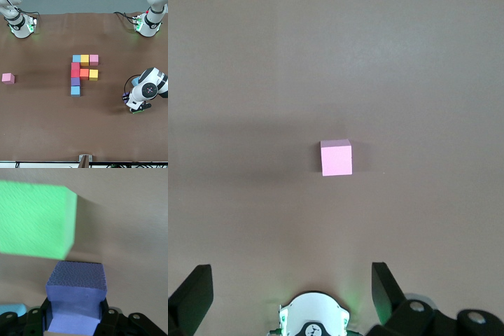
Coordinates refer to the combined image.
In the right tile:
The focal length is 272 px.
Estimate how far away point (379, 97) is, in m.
0.558
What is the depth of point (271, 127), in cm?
58.7
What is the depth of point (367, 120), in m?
0.574
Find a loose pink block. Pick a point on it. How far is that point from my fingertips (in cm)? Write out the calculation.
Where the fingertips would meet: pixel (292, 267), depth: about 16.4 cm
Loose pink block: pixel (336, 158), depth: about 54.5 cm
Forward = object depth - fingertip depth = 54.5 - 16.4 = 38.1 cm
Right of the fingertips: about 6.4 cm
Down from the fingertips: about -8.1 cm
Distance = sqrt(forward^2 + right^2 + down^2) = sqrt(38.1^2 + 6.4^2 + (-8.1)^2) = 39.5 cm
